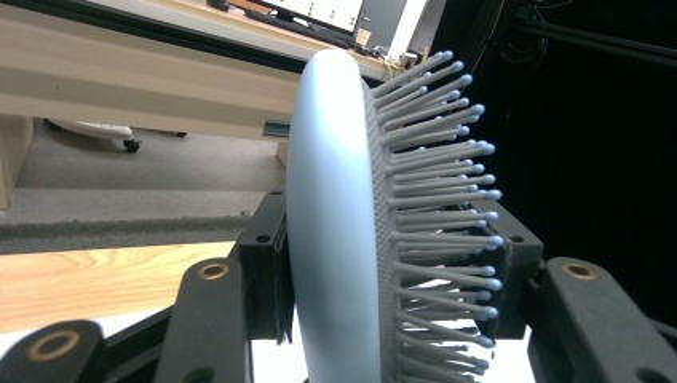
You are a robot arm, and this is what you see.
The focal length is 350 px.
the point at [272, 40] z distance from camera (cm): 117.3
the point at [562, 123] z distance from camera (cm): 115.3
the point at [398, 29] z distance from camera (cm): 489.0
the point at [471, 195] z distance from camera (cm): 8.6
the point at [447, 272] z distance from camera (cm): 7.9
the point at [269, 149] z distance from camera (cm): 214.2
